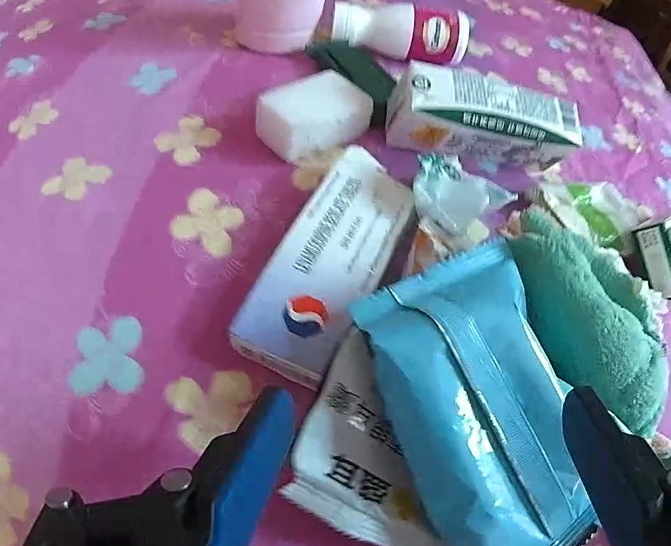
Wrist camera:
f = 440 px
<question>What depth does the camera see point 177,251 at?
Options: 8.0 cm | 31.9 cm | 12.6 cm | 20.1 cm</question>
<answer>20.1 cm</answer>
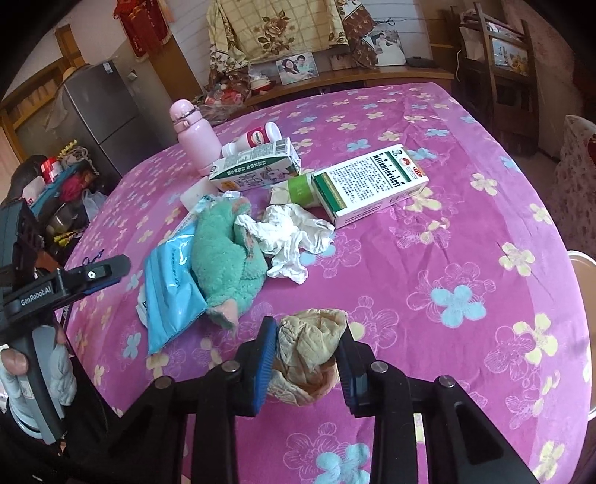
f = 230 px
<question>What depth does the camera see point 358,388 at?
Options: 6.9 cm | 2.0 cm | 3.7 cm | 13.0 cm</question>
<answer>6.9 cm</answer>
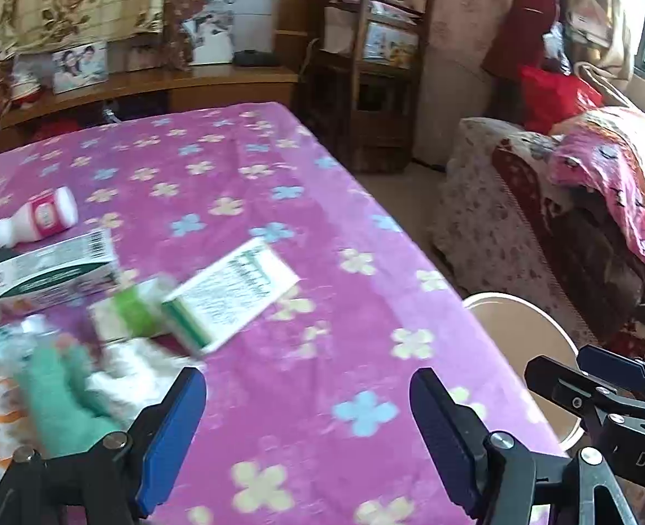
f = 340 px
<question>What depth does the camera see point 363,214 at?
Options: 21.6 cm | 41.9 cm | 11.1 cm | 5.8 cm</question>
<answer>41.9 cm</answer>
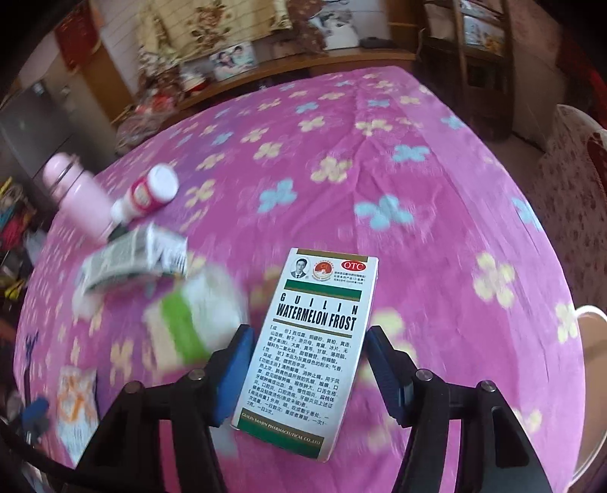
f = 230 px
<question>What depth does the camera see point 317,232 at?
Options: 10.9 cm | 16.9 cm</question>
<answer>16.9 cm</answer>
